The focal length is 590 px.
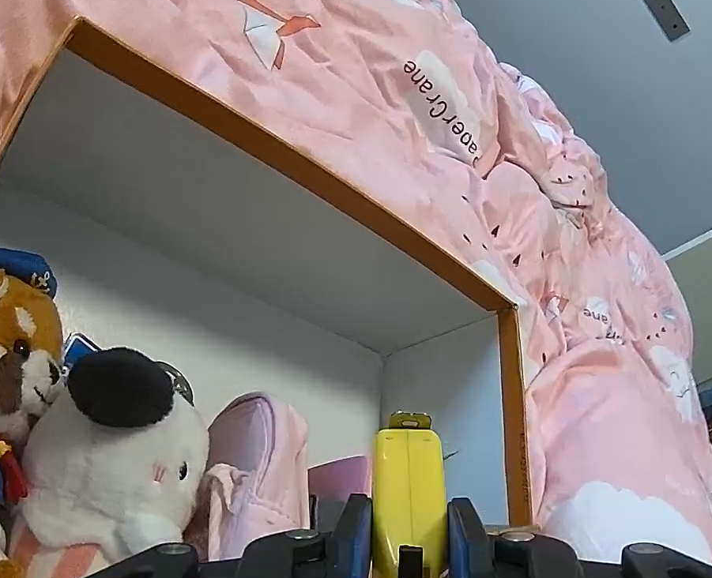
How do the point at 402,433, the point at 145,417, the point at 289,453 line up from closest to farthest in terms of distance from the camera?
the point at 402,433 < the point at 145,417 < the point at 289,453

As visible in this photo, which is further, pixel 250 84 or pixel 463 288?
pixel 250 84

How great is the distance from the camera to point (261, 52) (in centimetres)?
48.6

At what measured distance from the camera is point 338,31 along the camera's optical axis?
0.62 m

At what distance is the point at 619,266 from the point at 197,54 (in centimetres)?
102.6

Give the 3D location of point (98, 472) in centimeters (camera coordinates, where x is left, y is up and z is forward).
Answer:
(8.9, -5.9, 17.8)

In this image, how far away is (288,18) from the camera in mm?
555

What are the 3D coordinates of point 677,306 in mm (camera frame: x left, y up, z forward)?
(-852, -28, 1390)

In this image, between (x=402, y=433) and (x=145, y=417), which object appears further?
(x=145, y=417)

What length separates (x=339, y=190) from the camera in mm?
273

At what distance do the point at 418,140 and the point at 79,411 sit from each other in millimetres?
584

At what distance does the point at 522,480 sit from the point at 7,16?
35.3 cm

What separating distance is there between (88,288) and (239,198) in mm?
90

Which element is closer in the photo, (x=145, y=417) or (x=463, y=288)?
(x=145, y=417)

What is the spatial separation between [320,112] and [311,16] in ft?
0.52

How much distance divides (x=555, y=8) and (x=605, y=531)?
6.050 feet

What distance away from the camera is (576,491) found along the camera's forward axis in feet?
1.48

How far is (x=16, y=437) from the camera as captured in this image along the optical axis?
185mm

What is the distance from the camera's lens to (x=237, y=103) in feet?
1.19

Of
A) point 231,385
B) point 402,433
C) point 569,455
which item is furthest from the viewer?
point 569,455

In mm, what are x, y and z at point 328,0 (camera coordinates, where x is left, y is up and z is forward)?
(39, 337, 621)

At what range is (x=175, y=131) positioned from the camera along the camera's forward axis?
9.39 inches

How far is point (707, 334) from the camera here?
2.27 m
